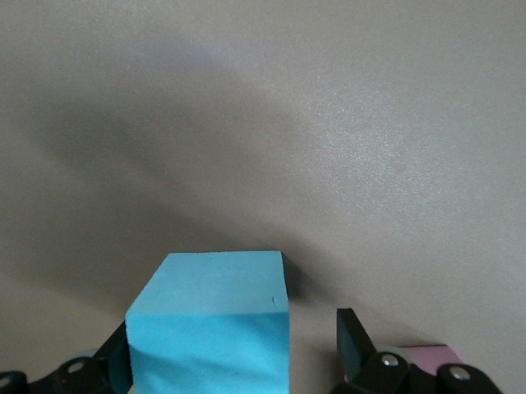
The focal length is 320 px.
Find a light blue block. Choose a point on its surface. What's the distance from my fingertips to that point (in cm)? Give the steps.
Where the fingertips would meet: at (243, 313), depth ≈ 16.4 cm
Light blue block: at (207, 322), depth ≈ 11.4 cm
Forward = object depth - fingertip depth = 11.4 - 16.4 = -5.0 cm
Right of the fingertips ≈ -1.0 cm
Down from the fingertips ≈ -1.5 cm
Total distance = √(forward² + right² + down²) = √((-5.0)² + (-1.0)² + (-1.5)²) = 5.3 cm
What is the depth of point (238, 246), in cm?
17.1
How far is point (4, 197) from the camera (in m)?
0.165
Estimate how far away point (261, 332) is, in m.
0.115
